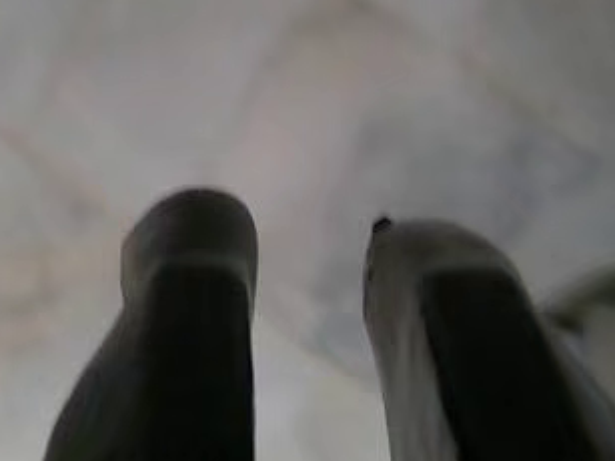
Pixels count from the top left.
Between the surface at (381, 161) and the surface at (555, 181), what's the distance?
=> roughly 13.3 centimeters
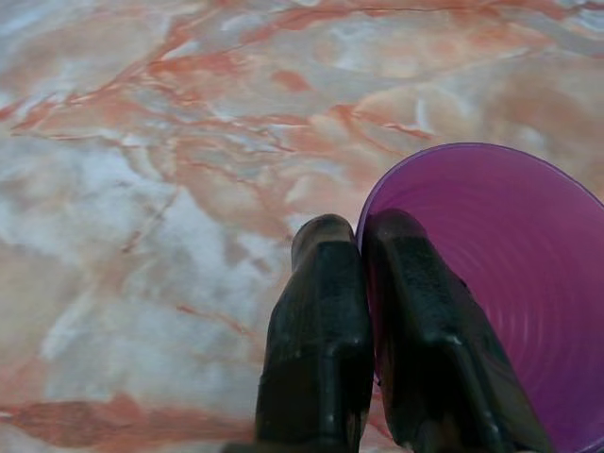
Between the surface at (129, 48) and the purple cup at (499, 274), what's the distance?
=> roughly 27.8 centimeters
